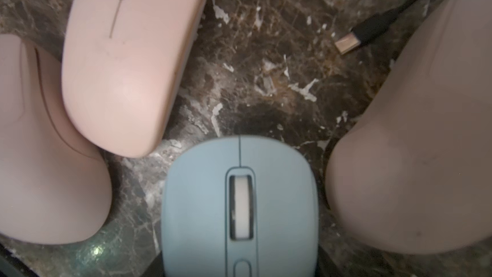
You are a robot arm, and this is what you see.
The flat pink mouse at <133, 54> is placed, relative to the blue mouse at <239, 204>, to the left in this shot.
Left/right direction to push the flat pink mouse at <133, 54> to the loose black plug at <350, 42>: right.
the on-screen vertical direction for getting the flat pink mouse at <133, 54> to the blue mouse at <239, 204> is down
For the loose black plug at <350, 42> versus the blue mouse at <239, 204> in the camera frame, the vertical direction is up.
